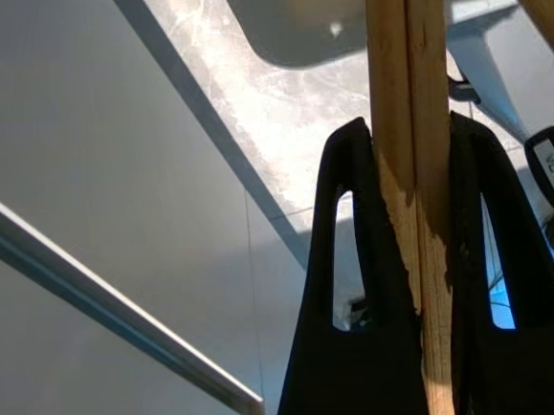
The camera sees the spot at pixel (222, 400) at a depth of 65.1 centimeters.
The range from the camera to the spot at pixel (494, 88) is 63.6 centimeters.
The depth at the spot at pixel (2, 46) is 49.1 centimeters.
The spot at pixel (179, 317) has a depth from the camera of 62.4 centimeters.
Weighing the spot at pixel (11, 215) against the spot at pixel (114, 277) for camera distance, the nearer is the spot at pixel (11, 215).
